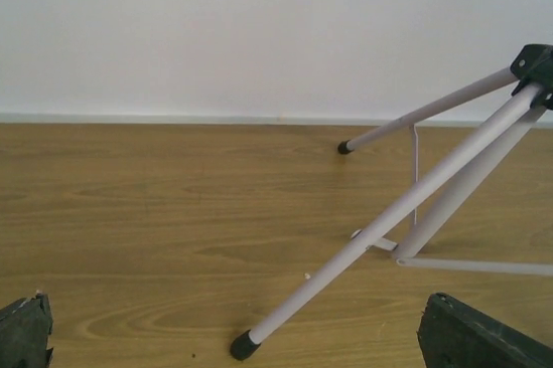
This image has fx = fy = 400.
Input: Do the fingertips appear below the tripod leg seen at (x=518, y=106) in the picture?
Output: Yes.
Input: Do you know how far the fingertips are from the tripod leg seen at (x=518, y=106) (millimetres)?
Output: About 257 mm.
